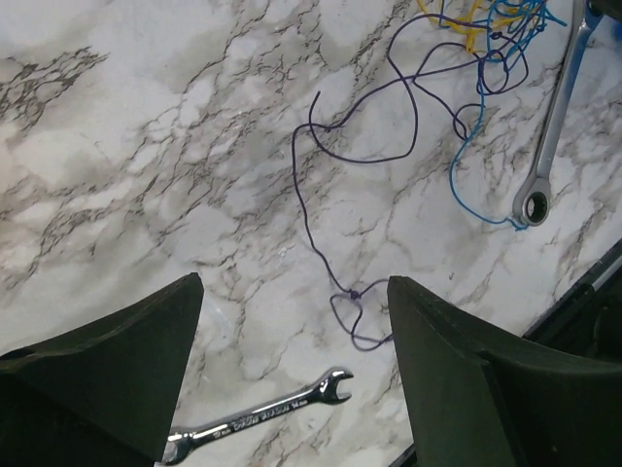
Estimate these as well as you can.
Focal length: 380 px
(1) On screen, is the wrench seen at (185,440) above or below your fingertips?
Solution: below
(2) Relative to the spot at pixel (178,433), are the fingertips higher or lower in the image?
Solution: higher
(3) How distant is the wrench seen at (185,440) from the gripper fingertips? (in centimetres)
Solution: 18.1cm
